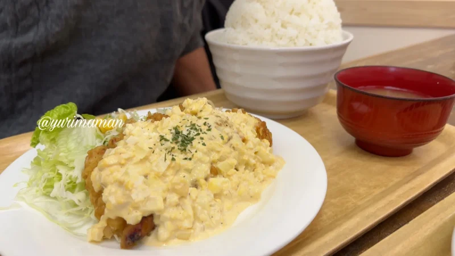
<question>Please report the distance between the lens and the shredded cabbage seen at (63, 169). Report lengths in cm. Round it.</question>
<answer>Roughly 44 cm</answer>
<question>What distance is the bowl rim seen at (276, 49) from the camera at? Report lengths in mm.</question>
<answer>Roughly 521 mm</answer>
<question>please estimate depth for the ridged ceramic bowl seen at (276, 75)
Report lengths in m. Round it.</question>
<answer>Roughly 0.54 m</answer>
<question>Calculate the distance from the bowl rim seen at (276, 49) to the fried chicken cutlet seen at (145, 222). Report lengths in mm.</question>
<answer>Roughly 244 mm</answer>
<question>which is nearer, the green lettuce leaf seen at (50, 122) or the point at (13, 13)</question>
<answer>The green lettuce leaf seen at (50, 122)</answer>
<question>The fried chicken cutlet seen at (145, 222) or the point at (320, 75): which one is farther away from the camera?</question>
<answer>The point at (320, 75)</answer>
